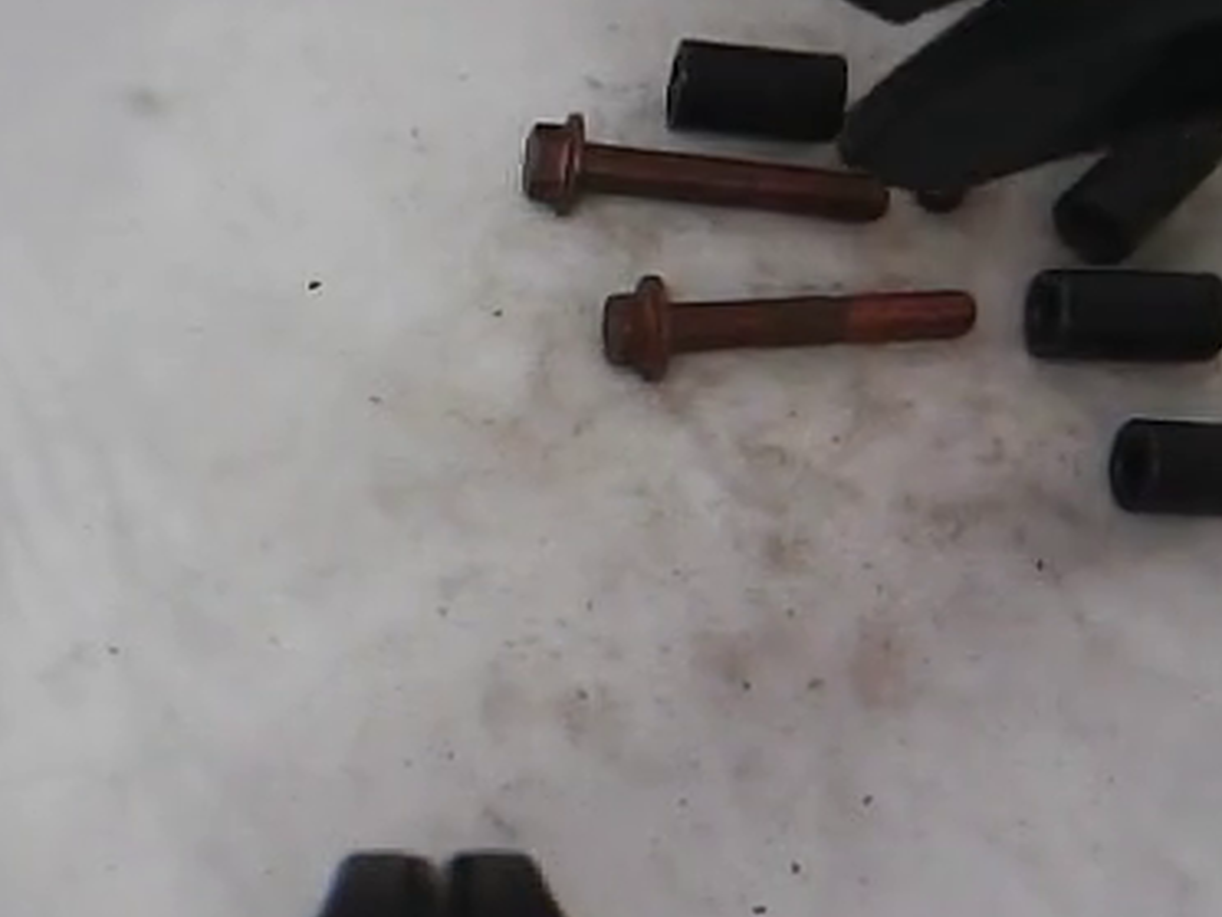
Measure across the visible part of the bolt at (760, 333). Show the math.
Real size ~ 6.1 cm
Edges: (606, 326), (901, 341)
Size in pixels = sqrt((901 - 606)**2 + (341 - 326)**2) = 295 px
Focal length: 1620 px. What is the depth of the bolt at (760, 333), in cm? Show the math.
Depth = focal length * real size / size in pixels = 1620 * 6.1 / 295 = 33.5 cm
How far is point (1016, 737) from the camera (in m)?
0.296
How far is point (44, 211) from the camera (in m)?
0.323
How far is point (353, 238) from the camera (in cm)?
32.5
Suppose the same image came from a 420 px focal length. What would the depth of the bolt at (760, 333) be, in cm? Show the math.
Depth = focal length * real size / size in pixels = 420 * 6.1 / 295 = 8.7 cm
